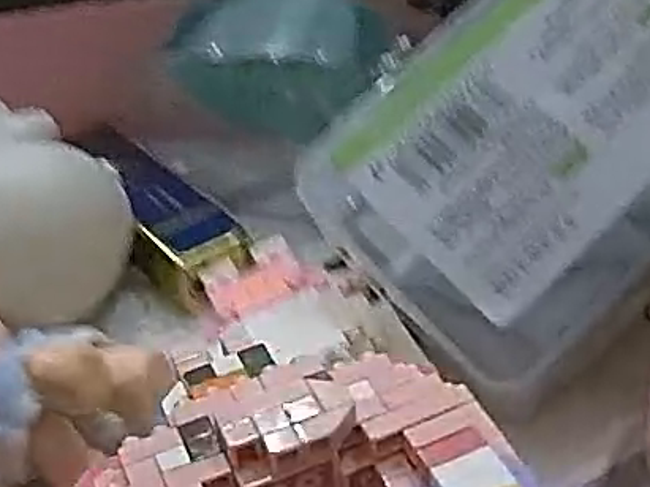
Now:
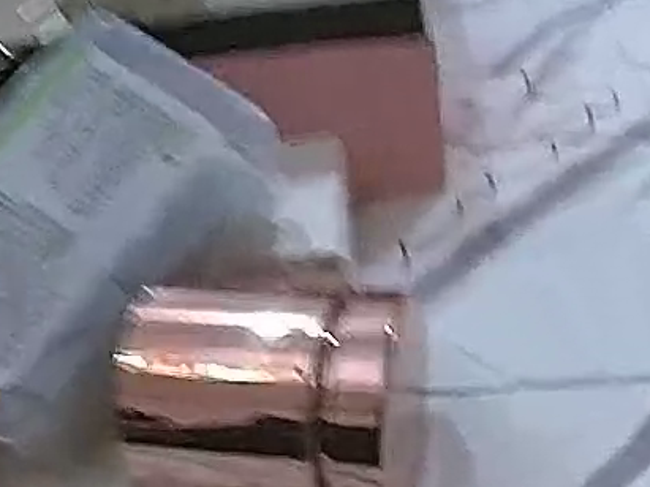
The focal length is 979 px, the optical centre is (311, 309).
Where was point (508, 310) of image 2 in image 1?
out of view
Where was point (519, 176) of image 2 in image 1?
out of view
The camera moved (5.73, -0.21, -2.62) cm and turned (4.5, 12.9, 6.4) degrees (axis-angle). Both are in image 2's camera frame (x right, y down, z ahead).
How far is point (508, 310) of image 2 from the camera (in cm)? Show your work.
Match in image 1: out of view, so can't triangulate
Estimated depth ≈ 22.8 cm
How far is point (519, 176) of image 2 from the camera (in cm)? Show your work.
Match in image 1: out of view, so can't triangulate
Estimated depth ≈ 26.7 cm
